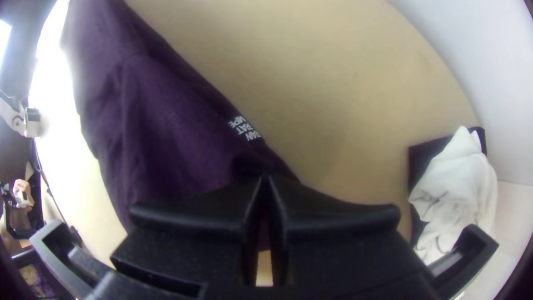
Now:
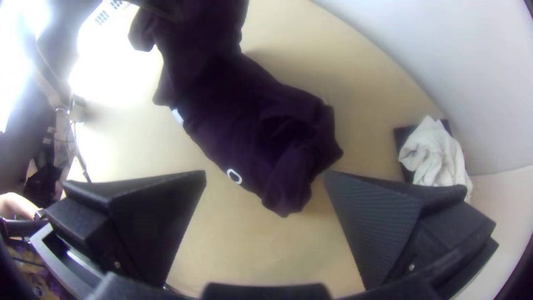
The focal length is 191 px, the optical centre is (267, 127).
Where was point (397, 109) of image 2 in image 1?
[418, 111]
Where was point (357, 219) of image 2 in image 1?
on the gripper
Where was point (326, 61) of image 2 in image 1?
[295, 26]
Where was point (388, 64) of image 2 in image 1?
[405, 32]
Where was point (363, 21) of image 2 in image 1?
out of view
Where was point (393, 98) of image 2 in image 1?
[414, 91]
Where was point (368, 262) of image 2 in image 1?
on the gripper
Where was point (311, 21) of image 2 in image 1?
out of view
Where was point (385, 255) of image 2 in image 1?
on the gripper
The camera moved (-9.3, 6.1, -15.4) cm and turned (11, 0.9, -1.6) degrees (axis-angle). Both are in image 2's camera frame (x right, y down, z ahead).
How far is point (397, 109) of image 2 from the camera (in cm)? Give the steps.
Match in image 1: (418, 111)
Lens distortion: too large to triangulate
Depth ≈ 34.5 cm
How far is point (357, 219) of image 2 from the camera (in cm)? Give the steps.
Match in image 1: it moves with the camera, so can't triangulate
Depth ≈ 7.1 cm
